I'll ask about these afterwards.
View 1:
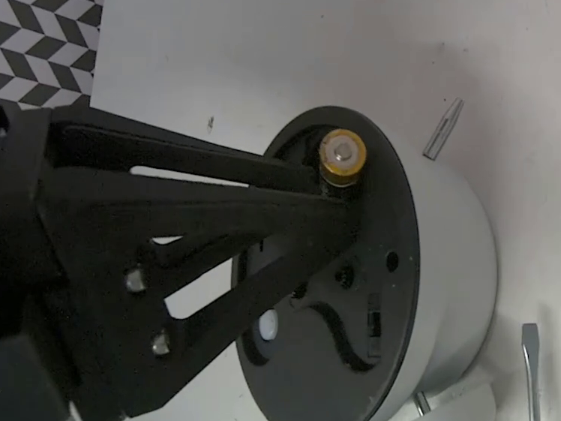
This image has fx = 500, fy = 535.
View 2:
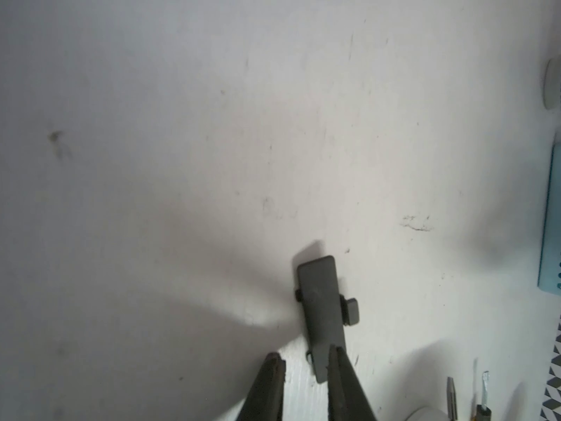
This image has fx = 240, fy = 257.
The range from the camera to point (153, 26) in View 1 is 0.496 metres.
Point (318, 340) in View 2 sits 0.106 metres from the camera.
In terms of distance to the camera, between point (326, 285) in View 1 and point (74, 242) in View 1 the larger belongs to point (326, 285) in View 1.
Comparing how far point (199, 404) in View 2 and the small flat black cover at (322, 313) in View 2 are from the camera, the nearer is point (199, 404) in View 2.
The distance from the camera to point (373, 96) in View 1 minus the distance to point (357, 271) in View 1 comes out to 0.070 metres.
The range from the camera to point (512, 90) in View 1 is 0.176 metres.
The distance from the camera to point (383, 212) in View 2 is 0.132 metres.
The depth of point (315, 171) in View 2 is 0.104 metres.
